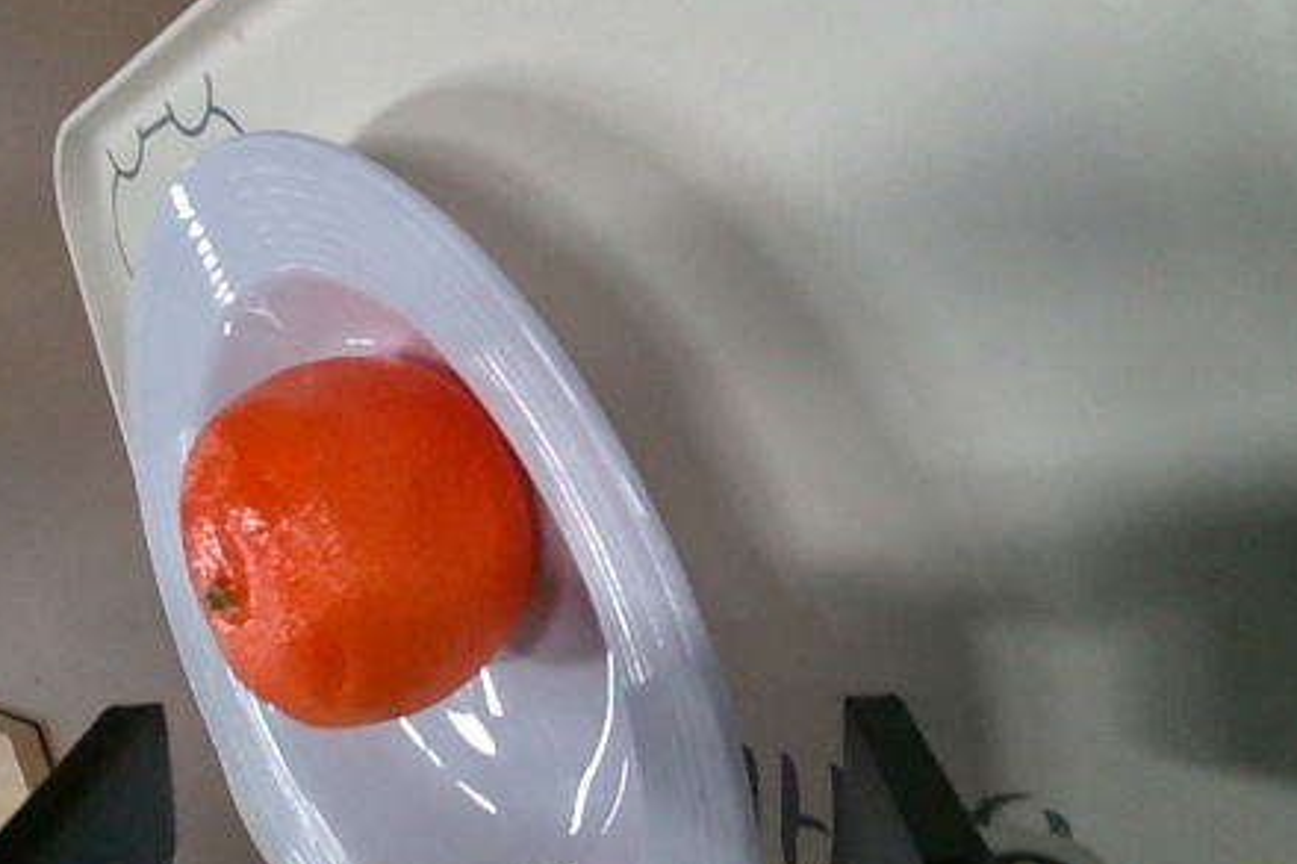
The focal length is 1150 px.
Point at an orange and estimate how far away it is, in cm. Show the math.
Pixel: (352, 502)
Endpoints: (278, 374), (439, 696)
Size in pixels = sqrt((439 - 278)**2 + (696 - 374)**2) = 360 px
True size ~ 6.8 cm
Depth = focal length * true size / size in pixels = 1150 * 6.8 / 360 = 21.7 cm
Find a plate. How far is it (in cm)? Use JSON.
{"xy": [535, 838], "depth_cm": 26.8}
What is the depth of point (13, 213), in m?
0.476
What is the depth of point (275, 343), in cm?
25.7
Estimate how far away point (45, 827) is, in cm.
11.7
